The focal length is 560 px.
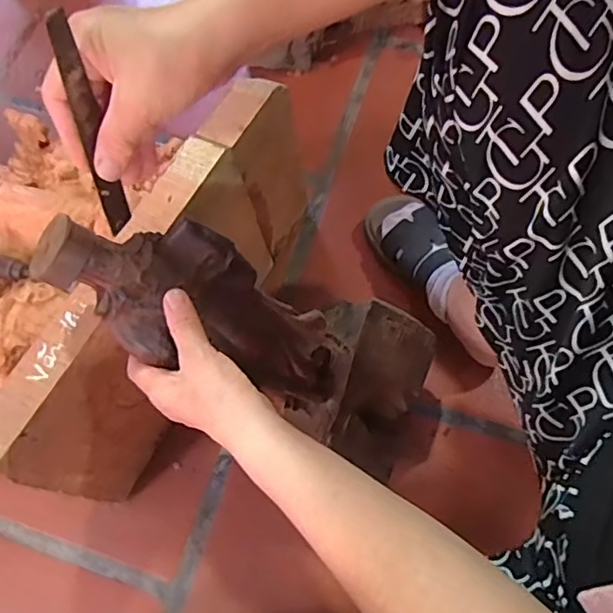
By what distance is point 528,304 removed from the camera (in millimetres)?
365

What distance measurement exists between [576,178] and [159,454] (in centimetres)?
51.6

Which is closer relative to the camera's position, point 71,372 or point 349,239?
point 71,372

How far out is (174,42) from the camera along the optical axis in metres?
0.28

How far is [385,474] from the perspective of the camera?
0.51m

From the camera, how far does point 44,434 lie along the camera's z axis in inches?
17.01

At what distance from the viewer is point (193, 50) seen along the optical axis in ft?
0.94

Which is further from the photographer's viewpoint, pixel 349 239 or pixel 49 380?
pixel 349 239

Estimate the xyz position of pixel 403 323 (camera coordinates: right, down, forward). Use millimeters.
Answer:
(93, 16, 534)

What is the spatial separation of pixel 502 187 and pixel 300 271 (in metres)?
0.40

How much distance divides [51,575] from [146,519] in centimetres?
10.8

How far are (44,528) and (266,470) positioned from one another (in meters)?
0.38

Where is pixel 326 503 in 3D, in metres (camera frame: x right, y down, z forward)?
(0.012, 0.118, 0.336)

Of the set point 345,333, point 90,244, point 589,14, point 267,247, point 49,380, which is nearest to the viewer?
point 589,14

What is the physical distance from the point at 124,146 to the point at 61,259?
0.10 metres

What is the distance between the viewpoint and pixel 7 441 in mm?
407

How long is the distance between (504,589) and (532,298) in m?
0.17

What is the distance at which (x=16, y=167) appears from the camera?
680 millimetres

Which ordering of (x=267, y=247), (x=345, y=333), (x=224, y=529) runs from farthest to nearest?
(x=267, y=247), (x=224, y=529), (x=345, y=333)

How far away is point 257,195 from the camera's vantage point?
23.22 inches

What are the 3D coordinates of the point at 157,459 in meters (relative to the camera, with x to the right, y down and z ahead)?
(-0.167, 0.171, 0.635)

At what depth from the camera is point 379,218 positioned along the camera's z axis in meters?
0.68
